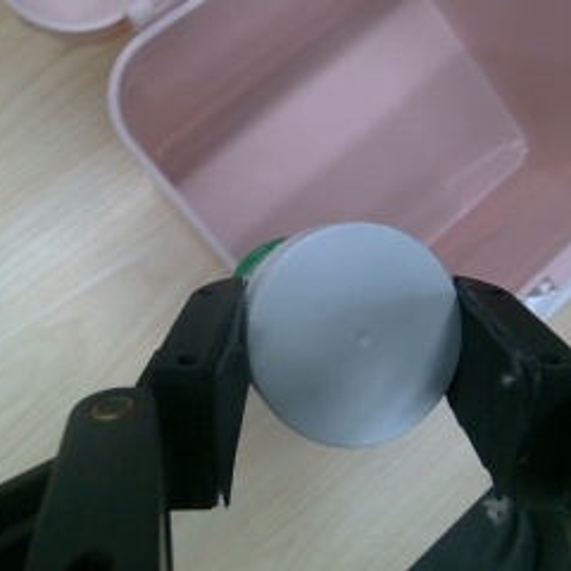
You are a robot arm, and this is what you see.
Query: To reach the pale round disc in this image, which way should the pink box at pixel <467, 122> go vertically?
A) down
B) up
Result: A)
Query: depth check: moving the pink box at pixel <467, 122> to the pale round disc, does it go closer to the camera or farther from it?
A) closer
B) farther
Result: A)
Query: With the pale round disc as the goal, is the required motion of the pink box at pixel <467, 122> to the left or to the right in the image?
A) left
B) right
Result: A)
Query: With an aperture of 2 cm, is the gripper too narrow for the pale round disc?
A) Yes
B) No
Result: A)
